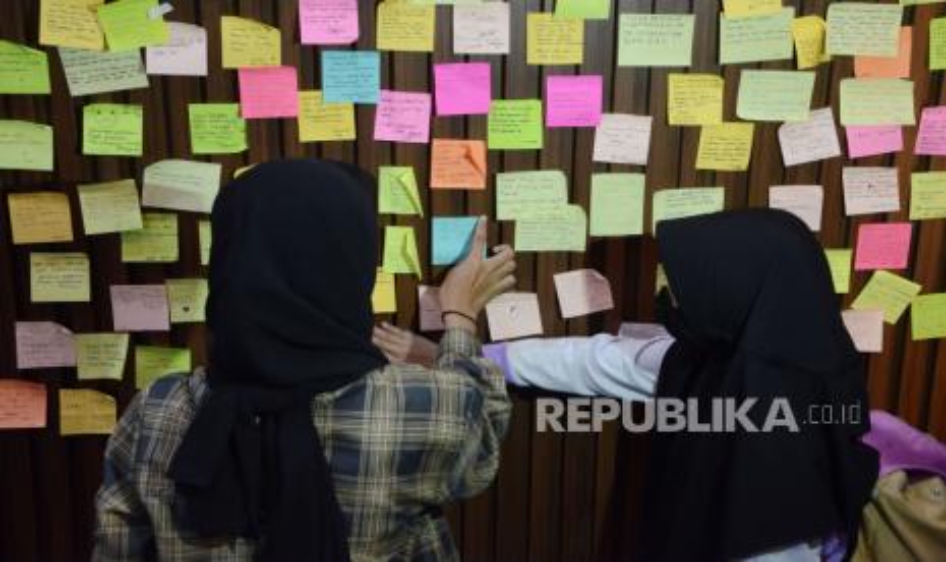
the sticky note located at (x=102, y=72) longest dimension (feet): 0.3
the yellow sticky note located at (x=888, y=296) depth estimate (feet): 5.4
the purple sticky note located at (x=572, y=100) depth from viewpoint (feet): 5.0
breadth of the pink sticky note located at (x=883, y=245) (feet): 0.3
